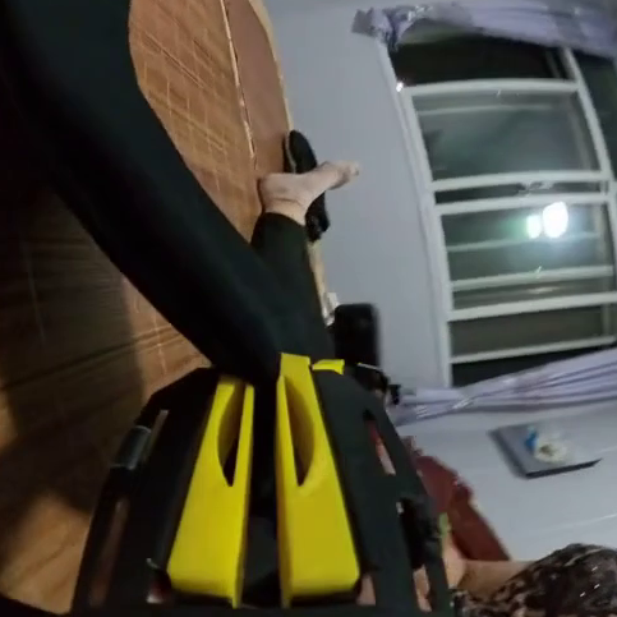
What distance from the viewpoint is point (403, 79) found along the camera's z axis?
273.4 centimetres

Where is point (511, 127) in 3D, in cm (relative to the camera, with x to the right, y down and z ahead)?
(177.5, -160.6, 272.2)

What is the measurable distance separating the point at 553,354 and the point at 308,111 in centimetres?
287.7

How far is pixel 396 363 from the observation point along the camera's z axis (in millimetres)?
2835

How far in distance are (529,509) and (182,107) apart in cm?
234.6

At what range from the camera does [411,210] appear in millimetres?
2733

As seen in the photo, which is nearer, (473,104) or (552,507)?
(552,507)

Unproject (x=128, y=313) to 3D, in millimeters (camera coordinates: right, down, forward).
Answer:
(-176, 1, 327)

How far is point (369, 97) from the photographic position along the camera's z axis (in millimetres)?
2670

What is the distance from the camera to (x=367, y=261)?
2796 millimetres

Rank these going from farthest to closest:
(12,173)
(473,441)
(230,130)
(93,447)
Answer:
(473,441) > (230,130) > (93,447) > (12,173)

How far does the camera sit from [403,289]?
2796 mm

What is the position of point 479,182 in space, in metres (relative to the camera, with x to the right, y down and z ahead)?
(1.400, -1.054, 2.740)

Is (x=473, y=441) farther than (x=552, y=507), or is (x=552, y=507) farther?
(x=473, y=441)

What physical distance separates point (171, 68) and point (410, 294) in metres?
2.509

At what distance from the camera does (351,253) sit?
110.34 inches

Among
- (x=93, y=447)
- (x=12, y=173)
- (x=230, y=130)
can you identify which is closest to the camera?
(x=12, y=173)

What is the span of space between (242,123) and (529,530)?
2176 mm

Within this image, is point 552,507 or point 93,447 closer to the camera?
point 93,447

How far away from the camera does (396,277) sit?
2790 mm

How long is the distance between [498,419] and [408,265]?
147.8 cm

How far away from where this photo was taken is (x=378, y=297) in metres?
2.789

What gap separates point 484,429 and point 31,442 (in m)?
3.164
